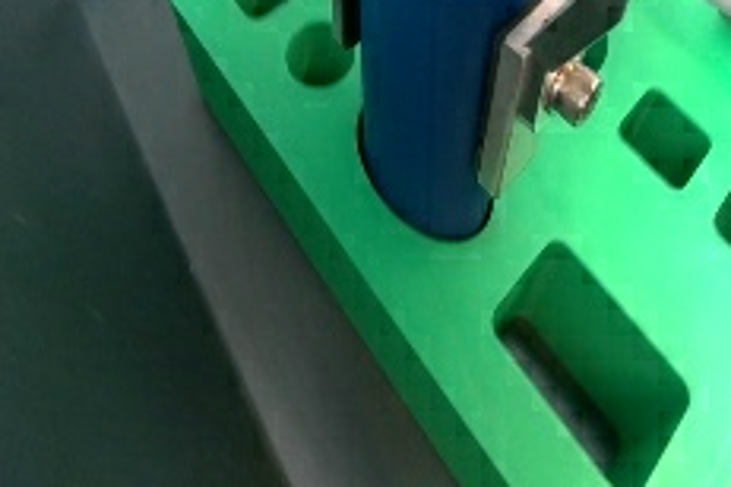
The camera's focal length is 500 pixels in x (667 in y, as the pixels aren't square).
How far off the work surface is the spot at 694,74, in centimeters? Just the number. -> 4.9
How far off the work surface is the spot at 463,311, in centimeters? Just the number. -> 4.9
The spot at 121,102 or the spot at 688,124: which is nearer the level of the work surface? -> spot at 121,102
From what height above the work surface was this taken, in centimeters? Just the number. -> 19.3
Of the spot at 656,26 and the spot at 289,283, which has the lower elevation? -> spot at 289,283
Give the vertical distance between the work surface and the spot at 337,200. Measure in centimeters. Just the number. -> 4.8
